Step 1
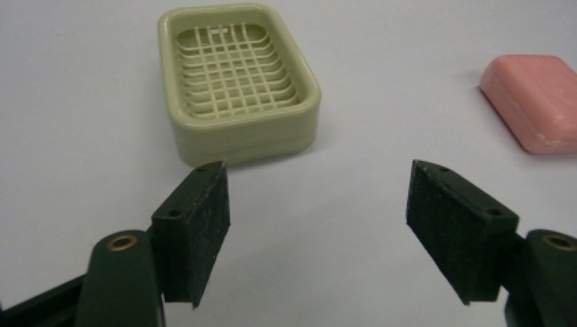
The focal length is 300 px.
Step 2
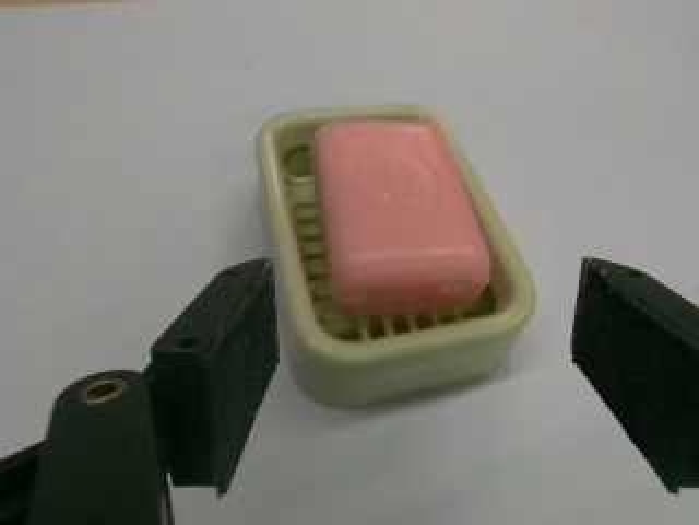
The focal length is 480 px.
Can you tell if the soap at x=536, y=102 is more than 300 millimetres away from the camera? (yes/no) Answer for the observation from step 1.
no

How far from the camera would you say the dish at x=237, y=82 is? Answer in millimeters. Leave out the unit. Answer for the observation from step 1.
190

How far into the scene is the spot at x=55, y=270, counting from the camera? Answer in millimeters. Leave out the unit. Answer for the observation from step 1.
130

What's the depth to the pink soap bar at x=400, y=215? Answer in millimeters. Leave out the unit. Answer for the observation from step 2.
159

